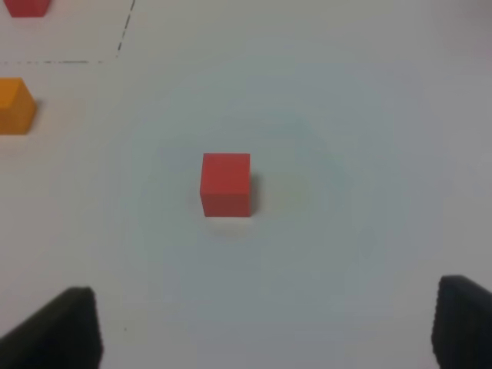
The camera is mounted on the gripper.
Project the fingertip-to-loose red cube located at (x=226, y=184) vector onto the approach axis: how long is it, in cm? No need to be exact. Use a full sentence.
The remaining forward travel before the fingers are even with the loose red cube located at (x=226, y=184) is 21 centimetres.

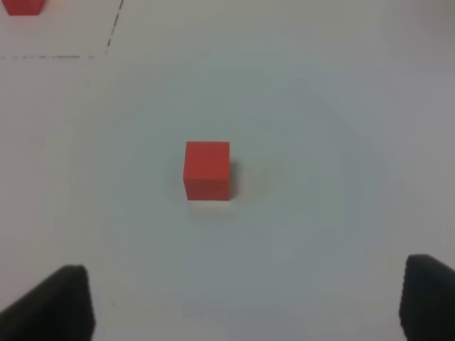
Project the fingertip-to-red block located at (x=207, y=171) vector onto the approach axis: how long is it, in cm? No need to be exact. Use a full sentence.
The remaining forward travel before the fingers are even with the red block located at (x=207, y=171) is 21 centimetres.

